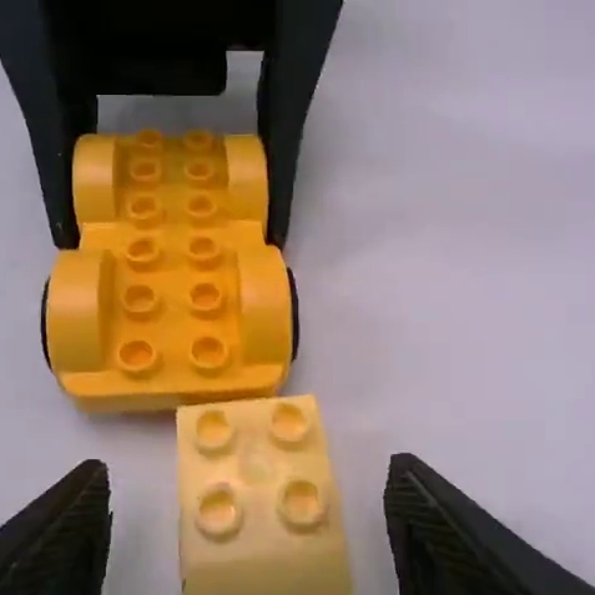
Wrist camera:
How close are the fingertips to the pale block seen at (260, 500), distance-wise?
0.3cm

